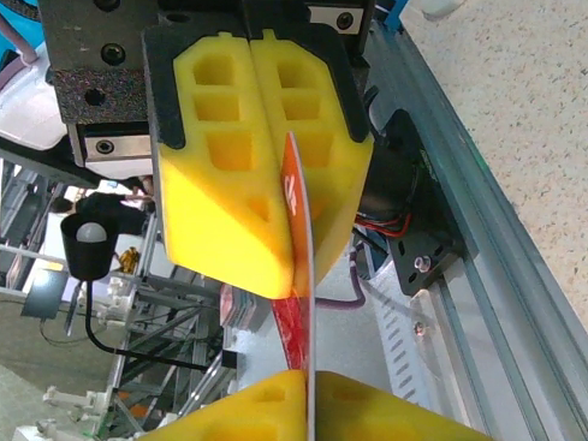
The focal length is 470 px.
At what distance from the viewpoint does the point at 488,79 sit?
0.379m

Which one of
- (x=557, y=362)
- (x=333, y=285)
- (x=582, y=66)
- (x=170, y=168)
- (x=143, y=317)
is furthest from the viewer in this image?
(x=143, y=317)

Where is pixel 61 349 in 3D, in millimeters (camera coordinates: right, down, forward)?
(-1737, 963, 3537)

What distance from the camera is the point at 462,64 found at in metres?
0.420

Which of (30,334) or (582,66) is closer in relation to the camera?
(582,66)

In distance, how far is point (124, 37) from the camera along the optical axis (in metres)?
0.131

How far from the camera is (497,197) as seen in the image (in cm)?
33.4

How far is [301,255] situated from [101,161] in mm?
102

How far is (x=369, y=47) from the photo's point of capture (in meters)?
0.640

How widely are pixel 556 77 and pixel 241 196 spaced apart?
300 millimetres

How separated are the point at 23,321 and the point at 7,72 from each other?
356.1 cm

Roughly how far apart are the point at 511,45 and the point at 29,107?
37.5 cm

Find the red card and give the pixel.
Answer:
(300, 323)

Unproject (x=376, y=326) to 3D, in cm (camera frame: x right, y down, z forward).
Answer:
(7.6, 9.7, 43.1)

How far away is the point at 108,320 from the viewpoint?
316.4 cm

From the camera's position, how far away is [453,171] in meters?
0.391

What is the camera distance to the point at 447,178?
15.51 inches

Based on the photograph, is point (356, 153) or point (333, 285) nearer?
point (356, 153)
